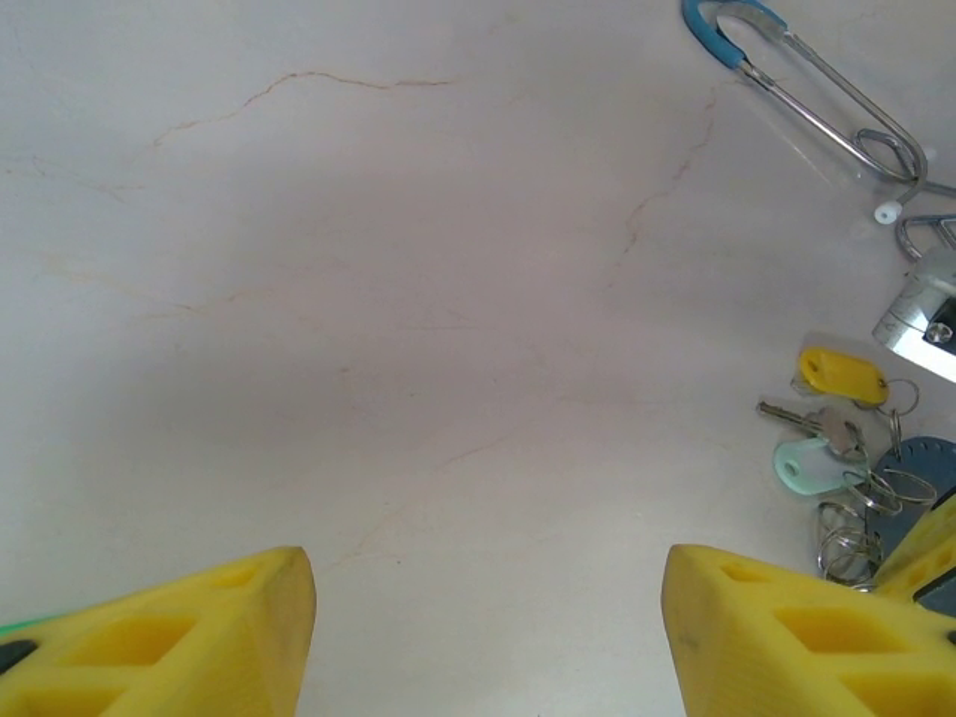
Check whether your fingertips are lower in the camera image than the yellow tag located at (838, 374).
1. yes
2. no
1
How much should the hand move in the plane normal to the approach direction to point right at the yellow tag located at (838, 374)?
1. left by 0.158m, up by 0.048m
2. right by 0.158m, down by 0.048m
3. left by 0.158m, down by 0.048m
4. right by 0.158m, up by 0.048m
2
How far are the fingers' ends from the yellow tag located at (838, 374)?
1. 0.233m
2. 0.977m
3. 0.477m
1
